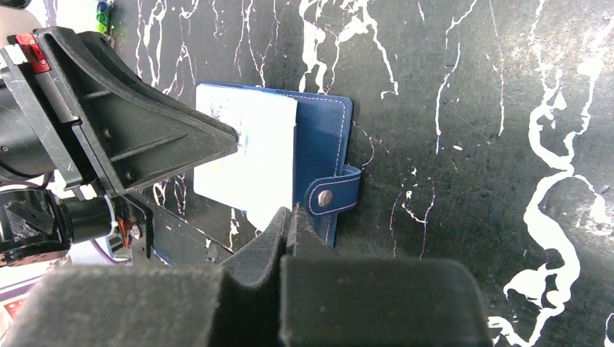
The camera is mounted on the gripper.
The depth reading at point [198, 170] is 27.8 cm.
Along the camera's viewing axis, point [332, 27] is 19.0 cm out.
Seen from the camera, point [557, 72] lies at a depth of 12.9 cm.
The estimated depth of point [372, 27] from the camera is 17.5 cm.
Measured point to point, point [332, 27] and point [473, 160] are 11.2 cm apart.
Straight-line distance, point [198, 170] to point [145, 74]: 14.7 cm.
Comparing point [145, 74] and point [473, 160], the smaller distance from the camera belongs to point [473, 160].
